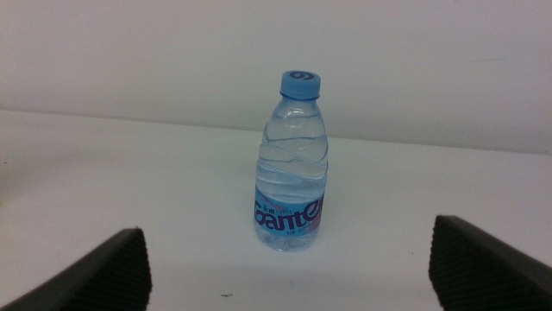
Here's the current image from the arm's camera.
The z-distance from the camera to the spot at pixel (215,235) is 39.5cm.
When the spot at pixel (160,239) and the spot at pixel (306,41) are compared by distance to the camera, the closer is the spot at pixel (160,239).
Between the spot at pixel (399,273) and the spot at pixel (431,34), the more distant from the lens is the spot at pixel (431,34).
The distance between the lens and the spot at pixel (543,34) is 55.6cm.
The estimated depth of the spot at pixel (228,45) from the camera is 58.0cm.
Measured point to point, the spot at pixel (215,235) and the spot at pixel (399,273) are 18.3cm apart.
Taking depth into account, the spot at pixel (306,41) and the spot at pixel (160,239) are 35.4cm apart.
